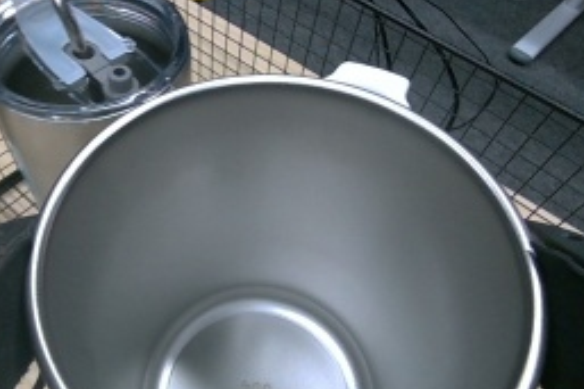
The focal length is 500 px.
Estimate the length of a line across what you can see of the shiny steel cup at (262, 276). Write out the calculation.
Physical size ≈ 8.3 cm
Endpoints: (30, 276), (537, 276)
Size in pixels = 537 - 30 = 507 px
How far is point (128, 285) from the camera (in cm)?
10.7
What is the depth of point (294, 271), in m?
0.13
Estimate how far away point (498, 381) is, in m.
0.08
